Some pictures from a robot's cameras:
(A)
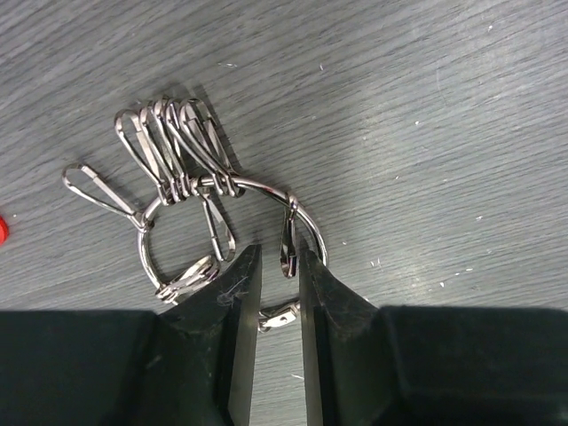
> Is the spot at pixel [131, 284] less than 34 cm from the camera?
yes
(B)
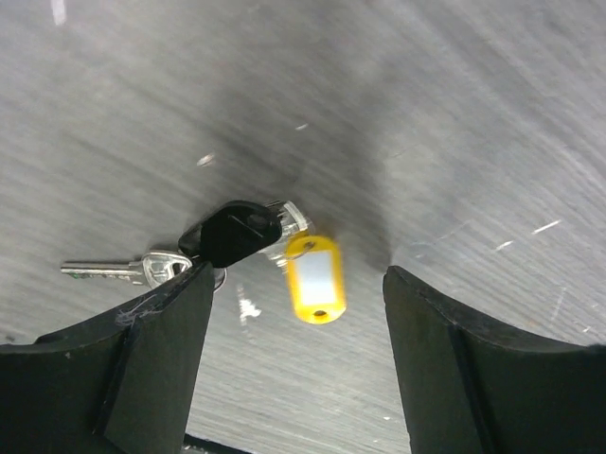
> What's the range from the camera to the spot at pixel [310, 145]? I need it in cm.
12.6 cm
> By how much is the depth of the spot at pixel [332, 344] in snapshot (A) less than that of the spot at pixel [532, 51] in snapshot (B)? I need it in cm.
5.9 cm
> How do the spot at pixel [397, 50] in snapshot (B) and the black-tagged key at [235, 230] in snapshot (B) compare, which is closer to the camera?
the spot at pixel [397, 50] in snapshot (B)
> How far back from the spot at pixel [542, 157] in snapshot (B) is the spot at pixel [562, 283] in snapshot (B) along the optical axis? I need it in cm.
3.2 cm
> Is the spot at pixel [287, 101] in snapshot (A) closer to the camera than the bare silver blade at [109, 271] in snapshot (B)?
yes
